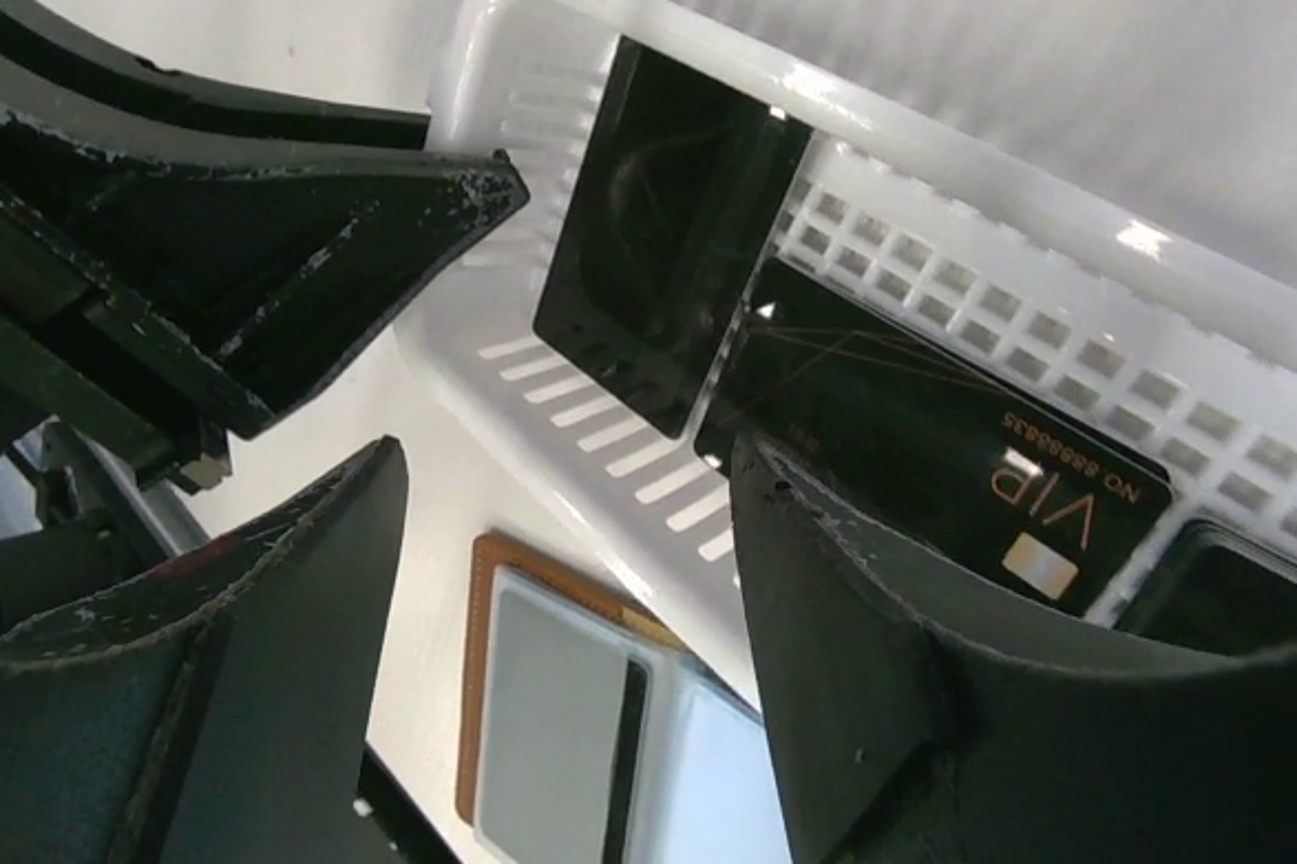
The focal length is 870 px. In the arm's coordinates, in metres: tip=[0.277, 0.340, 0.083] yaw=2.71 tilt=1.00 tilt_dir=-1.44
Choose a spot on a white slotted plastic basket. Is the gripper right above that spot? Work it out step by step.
White slotted plastic basket: at (1143, 332)
Where the gripper would land: (747, 414)
Offset right in the image ≈ 0.076 m
Offset up in the image ≈ 0.023 m
Image right, in the arm's axes = (cos(yaw), sin(yaw)) = (cos(2.71), sin(2.71)) = (-0.908, 0.418)
Image up, in the arm's axes = (-sin(yaw), cos(yaw)) = (-0.418, -0.908)
Move = offset right × image right + offset up × image up = 0.076 × (-0.908, 0.418) + 0.023 × (-0.418, -0.908) = (-0.079, 0.011) m
Goal = tip + move = (0.277, 0.340) + (-0.079, 0.011) = (0.198, 0.351) m
Length of the move = √((-0.079)² + 0.011²) = 0.080 m
Lined up (within 0.02 m)? 0.080 ≥ 0.02, so no
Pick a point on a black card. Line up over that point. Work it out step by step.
Black card: at (960, 460)
Where the gripper would land: (747, 414)
Offset right in the image ≈ 0.047 m
Offset up in the image ≈ -0.004 m
Image right, in the arm's axes = (cos(yaw), sin(yaw)) = (cos(2.71), sin(2.71)) = (-0.908, 0.418)
Image up, in the arm's axes = (-sin(yaw), cos(yaw)) = (-0.418, -0.908)
Move = offset right × image right + offset up × image up = 0.047 × (-0.908, 0.418) + (-0.004) × (-0.418, -0.908) = (-0.041, 0.023) m
Goal = tip + move = (0.277, 0.340) + (-0.041, 0.023) = (0.236, 0.363) m
Length of the move = √((-0.041)² + 0.023²) = 0.047 m
Lined up before moving (within 0.02 m)? 0.047 ≥ 0.02, so no
